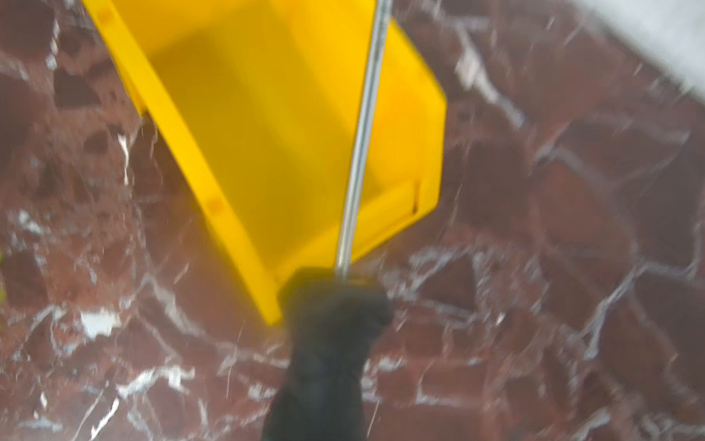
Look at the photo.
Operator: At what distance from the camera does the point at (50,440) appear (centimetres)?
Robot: 18.4 cm
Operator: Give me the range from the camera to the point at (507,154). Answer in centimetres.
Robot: 30.3 cm
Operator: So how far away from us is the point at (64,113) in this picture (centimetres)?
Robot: 21.7 cm
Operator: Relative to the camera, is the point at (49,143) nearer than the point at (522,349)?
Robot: yep
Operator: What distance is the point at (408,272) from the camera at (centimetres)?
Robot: 26.4 cm
